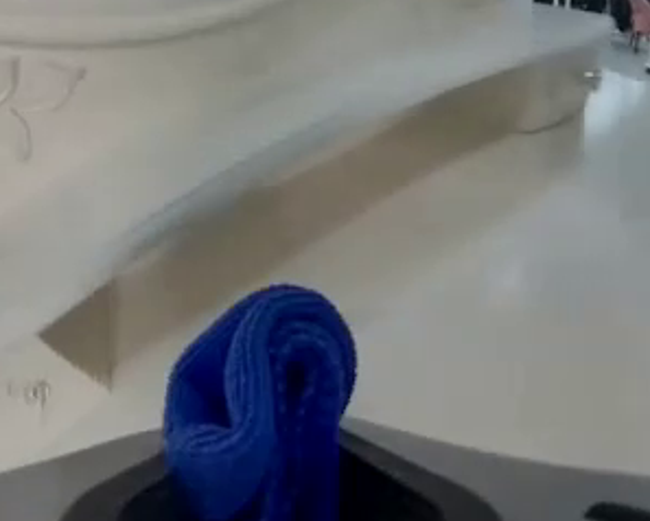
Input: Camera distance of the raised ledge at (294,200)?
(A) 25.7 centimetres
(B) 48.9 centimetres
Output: A
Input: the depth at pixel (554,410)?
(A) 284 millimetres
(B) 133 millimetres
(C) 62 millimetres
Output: B
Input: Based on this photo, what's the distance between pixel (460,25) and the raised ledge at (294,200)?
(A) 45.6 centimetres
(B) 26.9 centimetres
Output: B
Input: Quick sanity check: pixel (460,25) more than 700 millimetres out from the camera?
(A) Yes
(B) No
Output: B
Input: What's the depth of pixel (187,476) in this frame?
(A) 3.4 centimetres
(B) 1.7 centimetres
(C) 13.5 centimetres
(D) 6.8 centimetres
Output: D
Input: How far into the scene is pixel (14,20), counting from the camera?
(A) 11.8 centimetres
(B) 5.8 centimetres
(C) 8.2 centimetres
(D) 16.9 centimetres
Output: A
